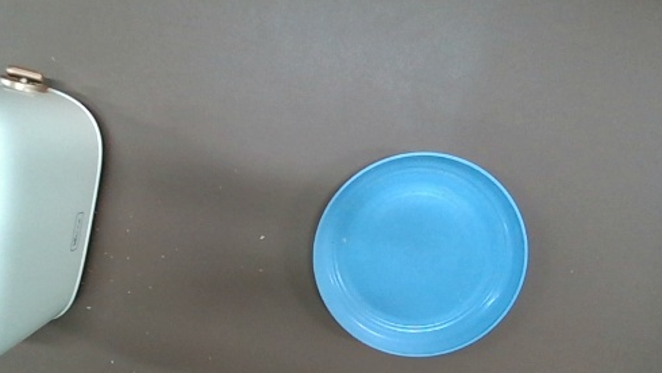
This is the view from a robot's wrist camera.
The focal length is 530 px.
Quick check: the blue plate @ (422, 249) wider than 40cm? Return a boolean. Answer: False
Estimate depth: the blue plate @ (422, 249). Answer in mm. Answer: 506mm.
